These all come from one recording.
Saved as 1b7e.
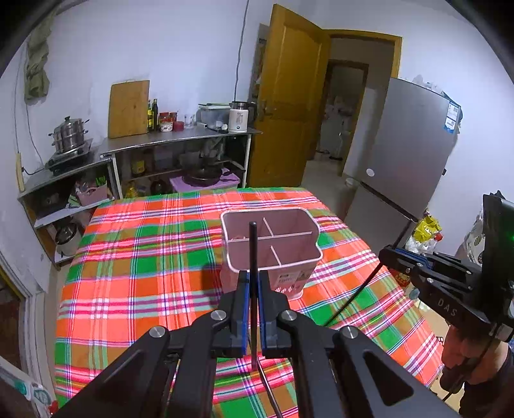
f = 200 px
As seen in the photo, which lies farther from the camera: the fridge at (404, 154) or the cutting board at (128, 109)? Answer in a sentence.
Depth comparison of the fridge at (404, 154) and the cutting board at (128, 109): the farther is the cutting board.
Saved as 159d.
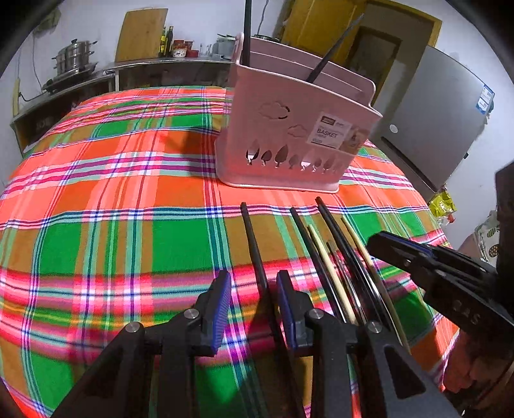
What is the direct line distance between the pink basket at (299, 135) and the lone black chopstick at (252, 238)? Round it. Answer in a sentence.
The estimated distance from the lone black chopstick at (252, 238) to the pink basket at (299, 135) is 0.1 m.
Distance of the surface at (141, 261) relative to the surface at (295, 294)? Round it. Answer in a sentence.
The Euclidean distance from the surface at (295, 294) to the surface at (141, 261) measures 0.1 m.
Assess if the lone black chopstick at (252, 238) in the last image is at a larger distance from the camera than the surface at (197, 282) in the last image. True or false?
True.
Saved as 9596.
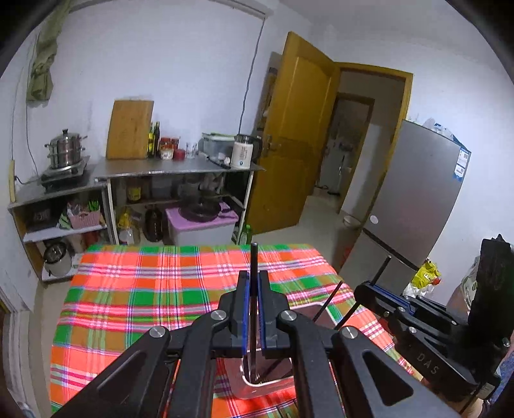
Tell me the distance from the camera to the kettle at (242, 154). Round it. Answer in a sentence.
The distance from the camera to the kettle at (242, 154) is 1.3 m.
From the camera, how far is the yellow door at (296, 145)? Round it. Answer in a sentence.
The yellow door at (296, 145) has a depth from the camera of 1.7 m.
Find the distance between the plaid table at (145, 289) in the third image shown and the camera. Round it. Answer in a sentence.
The distance between the camera and the plaid table at (145, 289) in the third image shown comes out to 0.4 m.
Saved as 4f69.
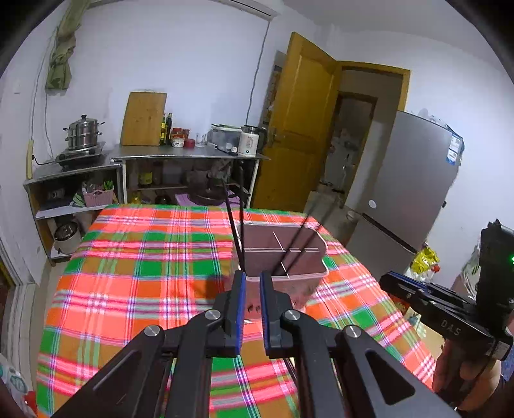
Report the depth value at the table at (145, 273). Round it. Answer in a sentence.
The distance from the camera to the table at (145, 273) is 0.3 m.
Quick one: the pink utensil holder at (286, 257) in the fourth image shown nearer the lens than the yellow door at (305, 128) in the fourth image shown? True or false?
True.
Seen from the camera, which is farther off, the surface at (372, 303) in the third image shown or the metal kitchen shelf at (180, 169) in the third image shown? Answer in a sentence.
Of the pair the surface at (372, 303) in the third image shown and the metal kitchen shelf at (180, 169) in the third image shown, the one farther out is the metal kitchen shelf at (180, 169) in the third image shown.
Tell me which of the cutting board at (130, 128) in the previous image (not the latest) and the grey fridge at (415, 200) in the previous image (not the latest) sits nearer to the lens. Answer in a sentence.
The nearer to the camera, of the cutting board at (130, 128) in the previous image (not the latest) and the grey fridge at (415, 200) in the previous image (not the latest), is the grey fridge.
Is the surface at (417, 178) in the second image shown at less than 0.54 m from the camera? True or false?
False.
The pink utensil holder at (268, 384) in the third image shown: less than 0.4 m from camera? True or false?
True.
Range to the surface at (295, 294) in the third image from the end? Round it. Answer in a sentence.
In camera coordinates, the surface at (295, 294) in the third image from the end has a depth of 0.1 m.
